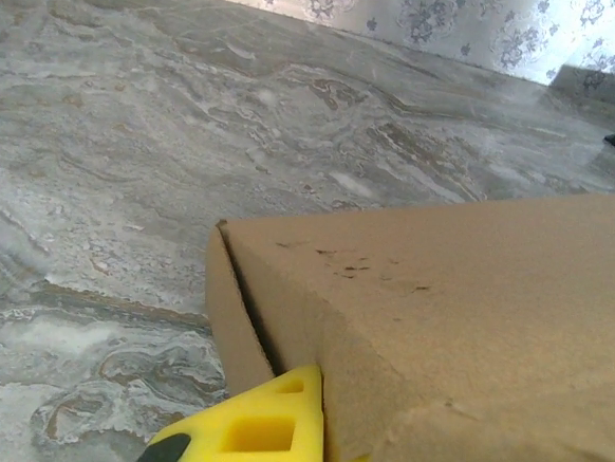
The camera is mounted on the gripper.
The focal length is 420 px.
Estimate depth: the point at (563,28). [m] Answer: The depth is 0.457 m.
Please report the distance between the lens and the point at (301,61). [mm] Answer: Looks like 397 mm.
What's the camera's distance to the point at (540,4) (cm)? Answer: Depth: 43.9 cm.
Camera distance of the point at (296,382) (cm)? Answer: That's 8.2 cm.
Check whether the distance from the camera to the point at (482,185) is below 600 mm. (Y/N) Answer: Y
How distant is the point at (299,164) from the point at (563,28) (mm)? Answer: Best guess: 380 mm.
